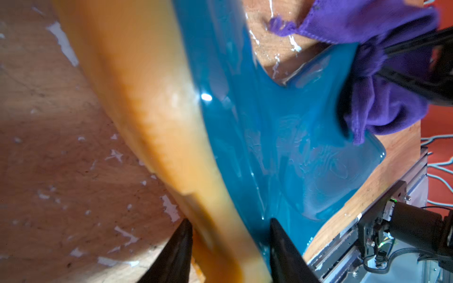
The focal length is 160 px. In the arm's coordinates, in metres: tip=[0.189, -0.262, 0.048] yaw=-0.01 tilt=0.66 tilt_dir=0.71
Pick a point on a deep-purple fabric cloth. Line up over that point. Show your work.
Deep-purple fabric cloth: pixel (378, 24)
Going straight down, the gripper lands at: (207, 203)
Offset right in the picture ≈ 0.140 m
Offset up in the picture ≈ 0.141 m
Picture right, in the arm's axes = (cos(yaw), sin(yaw)) = (cos(-0.01), sin(-0.01)) = (1.000, -0.010)
Picture up, in the arm's axes = (-sin(yaw), cos(yaw)) = (0.010, 1.000)
Move = offset right * picture right + offset up * picture up = 0.140 * (1.000, -0.010) + 0.141 * (0.010, 1.000) = (0.141, 0.140) m
Target = tip + move = (0.189, -0.262) + (0.141, 0.140) = (0.330, -0.122) m
Length of the move = sqrt(0.141^2 + 0.140^2) = 0.199 m
Lined up before moving (within 0.02 m)? 0.199 >= 0.02, so no
